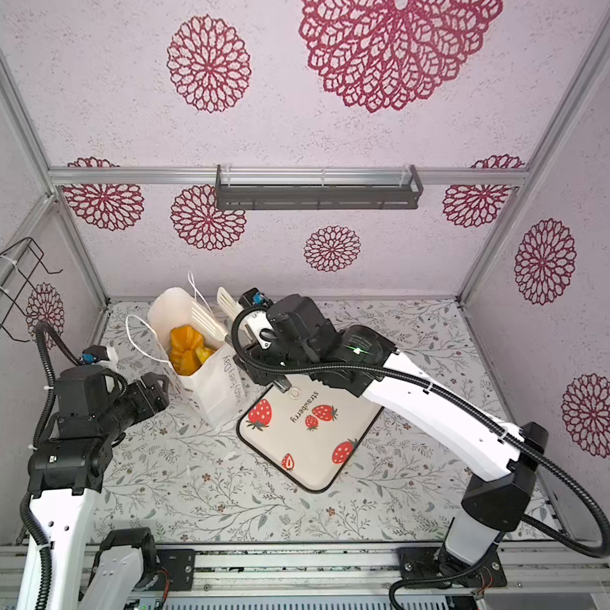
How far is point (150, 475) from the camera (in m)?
0.88
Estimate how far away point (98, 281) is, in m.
1.21
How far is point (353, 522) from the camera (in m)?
0.82
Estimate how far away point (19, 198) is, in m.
0.87
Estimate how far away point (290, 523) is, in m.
0.82
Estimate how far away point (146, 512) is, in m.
0.83
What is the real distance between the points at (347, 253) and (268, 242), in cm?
24.4
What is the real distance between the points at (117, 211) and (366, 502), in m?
0.96
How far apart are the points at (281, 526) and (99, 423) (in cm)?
47.4
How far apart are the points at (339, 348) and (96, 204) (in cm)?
85.0
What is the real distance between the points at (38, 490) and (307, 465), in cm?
58.7
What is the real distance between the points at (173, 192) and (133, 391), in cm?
60.1
